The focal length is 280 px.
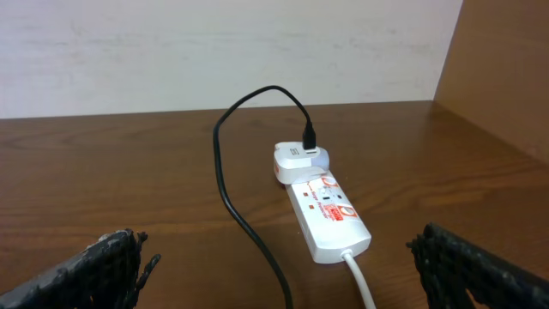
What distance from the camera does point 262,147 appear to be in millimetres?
485

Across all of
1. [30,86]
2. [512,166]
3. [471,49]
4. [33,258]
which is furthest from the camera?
[471,49]

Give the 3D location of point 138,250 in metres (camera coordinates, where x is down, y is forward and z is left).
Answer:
(0.032, 0.090, 0.044)

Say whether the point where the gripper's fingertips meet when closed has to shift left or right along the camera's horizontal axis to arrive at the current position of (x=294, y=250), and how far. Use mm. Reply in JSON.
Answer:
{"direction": "right", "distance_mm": 25}

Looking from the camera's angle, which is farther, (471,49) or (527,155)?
(471,49)

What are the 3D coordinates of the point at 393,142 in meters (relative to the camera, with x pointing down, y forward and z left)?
(-0.019, 0.513, -0.224)

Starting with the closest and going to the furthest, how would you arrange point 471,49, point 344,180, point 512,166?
1. point 344,180
2. point 512,166
3. point 471,49

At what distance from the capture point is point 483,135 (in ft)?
1.804

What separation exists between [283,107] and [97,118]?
38.9 cm

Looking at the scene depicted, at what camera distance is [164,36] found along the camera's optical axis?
524 mm

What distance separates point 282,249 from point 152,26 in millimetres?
462

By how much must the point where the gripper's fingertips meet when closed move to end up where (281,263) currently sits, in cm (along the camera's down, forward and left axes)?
(7.8, 19.1, -1.0)

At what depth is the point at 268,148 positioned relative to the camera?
483 millimetres

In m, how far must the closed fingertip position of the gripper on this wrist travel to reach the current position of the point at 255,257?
0.210

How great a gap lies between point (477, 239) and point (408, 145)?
0.216 m

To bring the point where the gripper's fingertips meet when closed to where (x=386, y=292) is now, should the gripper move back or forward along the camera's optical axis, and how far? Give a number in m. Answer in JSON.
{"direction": "forward", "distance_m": 0.167}

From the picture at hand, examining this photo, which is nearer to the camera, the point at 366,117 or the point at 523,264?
the point at 523,264

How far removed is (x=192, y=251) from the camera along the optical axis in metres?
0.295

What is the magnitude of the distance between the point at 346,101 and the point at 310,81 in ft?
0.363

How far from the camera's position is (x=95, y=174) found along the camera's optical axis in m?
0.406

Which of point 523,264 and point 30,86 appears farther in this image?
point 30,86

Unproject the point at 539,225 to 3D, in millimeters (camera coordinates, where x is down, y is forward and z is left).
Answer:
(90, 344, -334)

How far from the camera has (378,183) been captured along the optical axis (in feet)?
1.334

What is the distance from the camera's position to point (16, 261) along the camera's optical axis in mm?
280

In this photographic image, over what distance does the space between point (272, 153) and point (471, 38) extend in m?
0.494

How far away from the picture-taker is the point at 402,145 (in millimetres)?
504

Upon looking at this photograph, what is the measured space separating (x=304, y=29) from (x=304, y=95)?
14.2 centimetres
